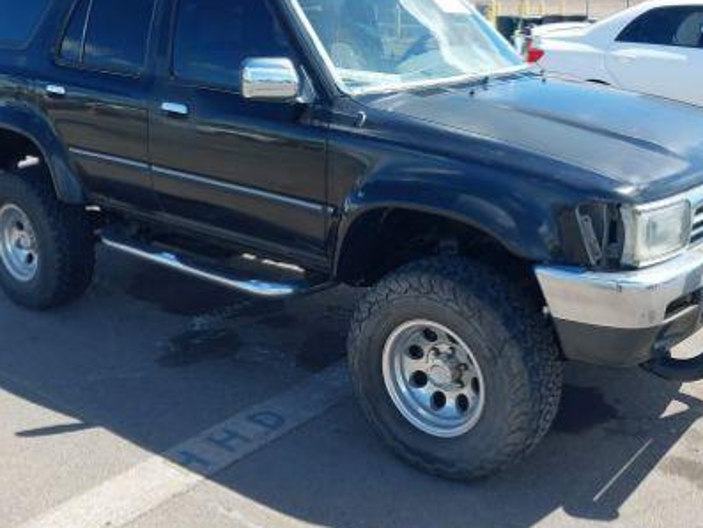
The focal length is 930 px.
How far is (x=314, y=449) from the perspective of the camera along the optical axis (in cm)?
396

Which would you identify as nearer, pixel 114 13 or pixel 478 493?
pixel 478 493

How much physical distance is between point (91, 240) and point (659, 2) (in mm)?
6238

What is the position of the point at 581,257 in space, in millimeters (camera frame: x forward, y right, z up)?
(3220, 796, 22)

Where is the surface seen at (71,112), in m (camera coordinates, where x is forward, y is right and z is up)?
(4.99, -1.50, 0.81)

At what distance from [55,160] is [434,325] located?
104 inches

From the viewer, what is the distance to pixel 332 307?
5.55 meters

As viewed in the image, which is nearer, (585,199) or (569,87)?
(585,199)

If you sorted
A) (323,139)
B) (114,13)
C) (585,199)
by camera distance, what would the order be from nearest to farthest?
(585,199)
(323,139)
(114,13)

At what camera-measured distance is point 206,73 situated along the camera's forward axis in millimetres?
4388

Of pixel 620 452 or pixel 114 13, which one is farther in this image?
pixel 114 13

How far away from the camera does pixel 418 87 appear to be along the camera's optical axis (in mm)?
4163

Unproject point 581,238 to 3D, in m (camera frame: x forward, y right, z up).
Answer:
(3.20, 0.79, 0.09)

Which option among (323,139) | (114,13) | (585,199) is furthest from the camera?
(114,13)

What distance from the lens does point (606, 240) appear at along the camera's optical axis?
3.19 metres

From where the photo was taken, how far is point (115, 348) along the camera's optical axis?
5001mm

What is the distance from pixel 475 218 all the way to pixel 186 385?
6.17 ft

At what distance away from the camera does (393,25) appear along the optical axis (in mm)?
4445

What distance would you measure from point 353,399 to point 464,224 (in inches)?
48.7

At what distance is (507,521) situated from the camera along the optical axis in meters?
3.43

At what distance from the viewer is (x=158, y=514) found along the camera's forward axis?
11.5 ft

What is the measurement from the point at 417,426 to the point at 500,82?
67.9 inches

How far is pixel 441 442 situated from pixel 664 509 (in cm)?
85
